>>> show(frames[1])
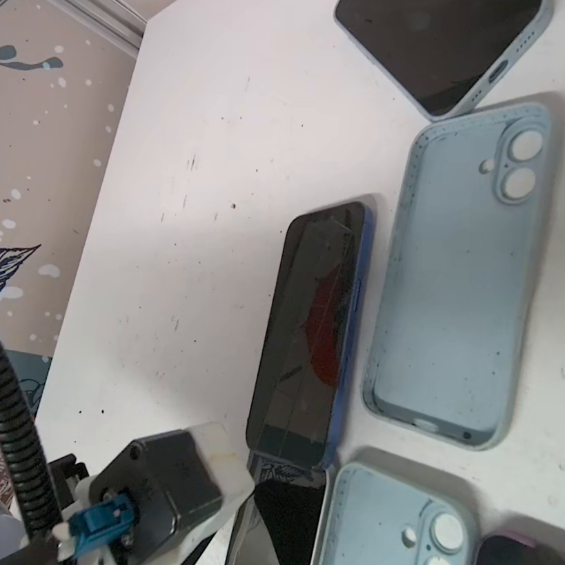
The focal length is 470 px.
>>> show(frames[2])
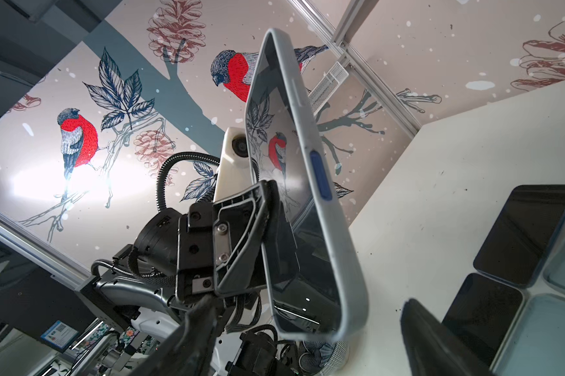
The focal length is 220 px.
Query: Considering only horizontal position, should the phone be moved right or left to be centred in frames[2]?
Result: left
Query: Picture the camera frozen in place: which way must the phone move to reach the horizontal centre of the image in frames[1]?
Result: left
